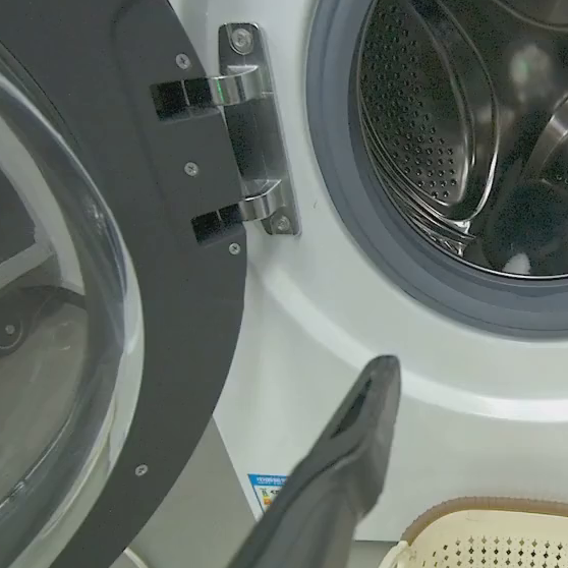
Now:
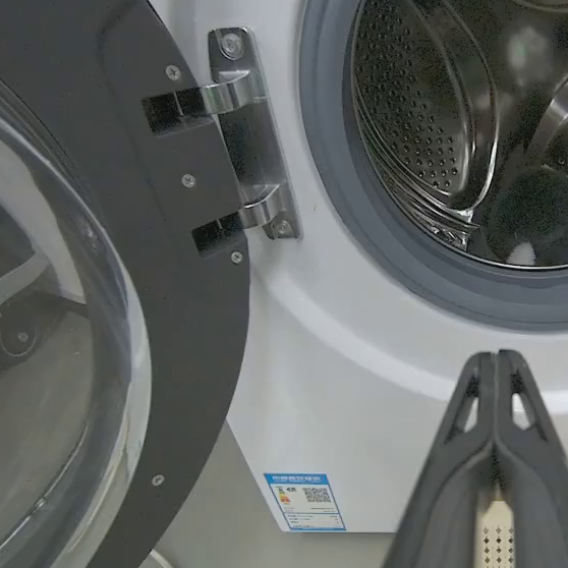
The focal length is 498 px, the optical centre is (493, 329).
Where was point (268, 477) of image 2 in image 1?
[252, 478]
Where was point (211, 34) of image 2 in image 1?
[221, 28]
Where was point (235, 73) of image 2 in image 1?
[243, 68]
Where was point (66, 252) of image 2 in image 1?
[68, 237]
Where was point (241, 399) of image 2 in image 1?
[230, 395]
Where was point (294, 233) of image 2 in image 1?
[293, 230]
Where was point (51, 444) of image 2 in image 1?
[35, 427]
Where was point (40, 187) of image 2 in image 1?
[43, 166]
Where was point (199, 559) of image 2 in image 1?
[176, 562]
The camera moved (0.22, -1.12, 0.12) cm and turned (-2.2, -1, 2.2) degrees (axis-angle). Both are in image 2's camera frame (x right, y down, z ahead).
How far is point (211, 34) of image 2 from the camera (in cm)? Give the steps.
In image 1: (221, 28)
Lens distortion: too large to triangulate
Estimated depth ≈ 30.3 cm
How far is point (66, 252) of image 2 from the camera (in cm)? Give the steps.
In image 1: (68, 237)
Lens distortion: too large to triangulate
Estimated depth ≈ 25.1 cm
